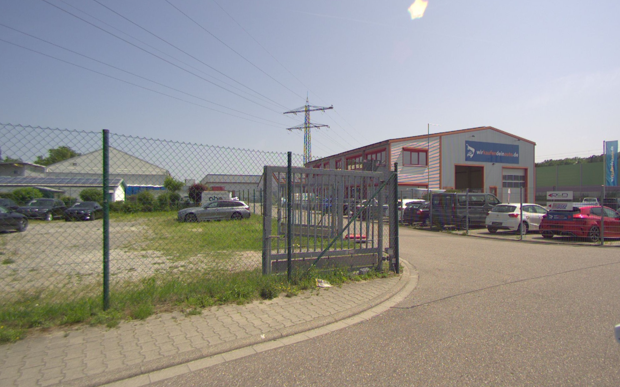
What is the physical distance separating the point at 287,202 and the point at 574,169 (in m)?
67.7

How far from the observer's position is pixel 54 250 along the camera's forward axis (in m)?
10.3

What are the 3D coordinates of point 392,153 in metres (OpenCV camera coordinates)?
(7.81, -3.61, 30.71)

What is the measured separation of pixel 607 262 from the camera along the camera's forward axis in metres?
7.53

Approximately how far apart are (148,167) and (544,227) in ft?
220

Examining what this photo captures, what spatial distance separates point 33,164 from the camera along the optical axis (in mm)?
74212

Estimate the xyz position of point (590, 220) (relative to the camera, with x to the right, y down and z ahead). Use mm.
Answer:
(10965, 1016, 12628)

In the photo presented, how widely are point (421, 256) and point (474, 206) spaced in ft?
37.6

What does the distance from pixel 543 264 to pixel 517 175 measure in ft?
125

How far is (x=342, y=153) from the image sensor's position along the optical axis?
38.9 meters

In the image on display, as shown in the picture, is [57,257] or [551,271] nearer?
[551,271]

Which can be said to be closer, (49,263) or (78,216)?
(49,263)

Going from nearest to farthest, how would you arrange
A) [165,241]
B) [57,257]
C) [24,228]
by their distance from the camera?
[57,257]
[165,241]
[24,228]

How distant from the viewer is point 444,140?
3308 centimetres

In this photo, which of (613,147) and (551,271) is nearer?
(551,271)

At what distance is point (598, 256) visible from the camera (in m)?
8.29

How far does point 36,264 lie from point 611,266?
13.6m

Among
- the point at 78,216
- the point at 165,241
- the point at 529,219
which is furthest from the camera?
the point at 78,216

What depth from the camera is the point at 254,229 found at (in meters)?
15.3

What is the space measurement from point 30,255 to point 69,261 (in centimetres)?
195

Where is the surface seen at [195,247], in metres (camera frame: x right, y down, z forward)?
(-3.78, 1.73, 10.86)

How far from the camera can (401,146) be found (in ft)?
102

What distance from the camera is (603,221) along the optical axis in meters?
12.9
